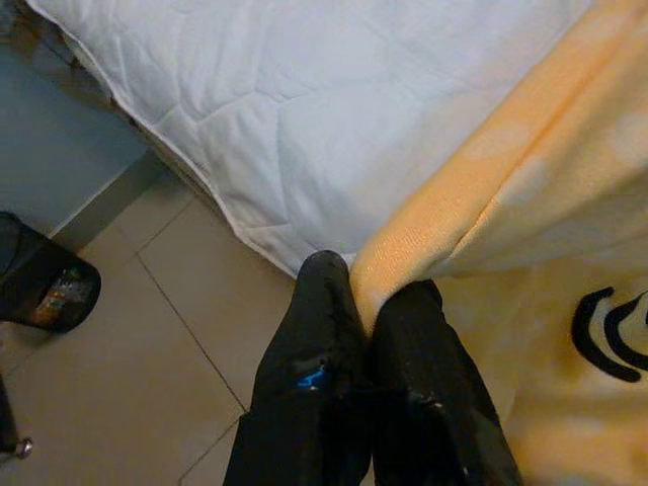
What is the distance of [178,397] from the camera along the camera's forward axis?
2.819 feet

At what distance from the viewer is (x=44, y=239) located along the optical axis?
3.122 ft

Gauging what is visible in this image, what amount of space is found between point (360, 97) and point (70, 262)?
99.6 centimetres

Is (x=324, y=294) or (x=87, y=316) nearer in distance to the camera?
(x=324, y=294)

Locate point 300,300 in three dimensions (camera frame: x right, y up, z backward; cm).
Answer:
(-0.4, -1.1, -7.1)

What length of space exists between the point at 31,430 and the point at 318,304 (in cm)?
119.1

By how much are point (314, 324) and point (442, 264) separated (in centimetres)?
2.7

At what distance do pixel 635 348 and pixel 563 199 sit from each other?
0.279 feet

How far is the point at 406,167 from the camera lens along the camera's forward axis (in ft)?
0.772

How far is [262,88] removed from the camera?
31.2cm

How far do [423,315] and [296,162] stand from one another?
8.89 inches

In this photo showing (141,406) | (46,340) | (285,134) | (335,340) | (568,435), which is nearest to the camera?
(335,340)

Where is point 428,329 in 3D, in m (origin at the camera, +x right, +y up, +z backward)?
(0.017, -0.015, -0.067)

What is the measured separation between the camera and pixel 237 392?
0.828m

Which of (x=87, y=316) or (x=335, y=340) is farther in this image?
(x=87, y=316)

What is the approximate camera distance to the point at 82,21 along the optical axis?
528 millimetres

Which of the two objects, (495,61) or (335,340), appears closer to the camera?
(335,340)

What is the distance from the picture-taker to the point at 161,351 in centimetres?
91.1

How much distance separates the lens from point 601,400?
0.443 feet

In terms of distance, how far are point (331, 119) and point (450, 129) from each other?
80mm

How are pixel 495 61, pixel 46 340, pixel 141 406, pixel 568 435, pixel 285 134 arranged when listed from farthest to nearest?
pixel 46 340, pixel 141 406, pixel 285 134, pixel 495 61, pixel 568 435

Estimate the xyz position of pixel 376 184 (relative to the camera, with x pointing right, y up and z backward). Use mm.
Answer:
(32, 32, -243)

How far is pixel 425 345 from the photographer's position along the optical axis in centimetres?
6.5
